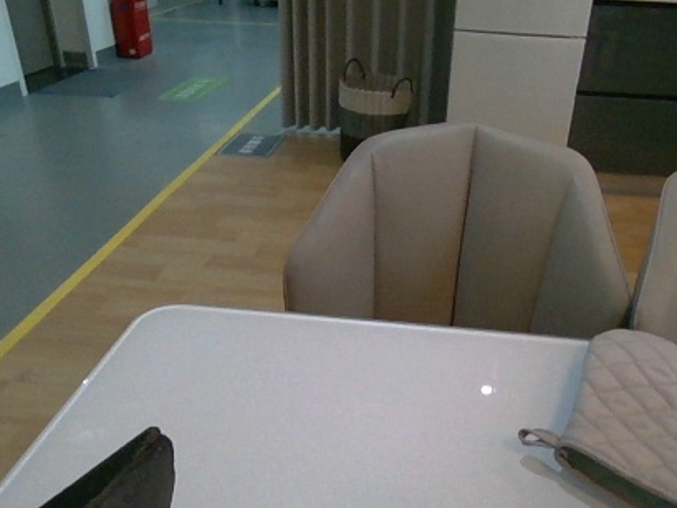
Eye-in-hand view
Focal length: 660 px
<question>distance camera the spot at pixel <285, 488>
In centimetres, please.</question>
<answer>55.2 centimetres</answer>
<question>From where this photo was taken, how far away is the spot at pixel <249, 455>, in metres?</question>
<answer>0.593 metres</answer>
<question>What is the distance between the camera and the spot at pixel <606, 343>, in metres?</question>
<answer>0.677 metres</answer>
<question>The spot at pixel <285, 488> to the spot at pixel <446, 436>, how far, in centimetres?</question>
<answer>15.9 centimetres</answer>
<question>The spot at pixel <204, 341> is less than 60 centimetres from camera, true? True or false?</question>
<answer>false</answer>
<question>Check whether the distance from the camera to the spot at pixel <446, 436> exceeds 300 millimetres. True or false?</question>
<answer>true</answer>
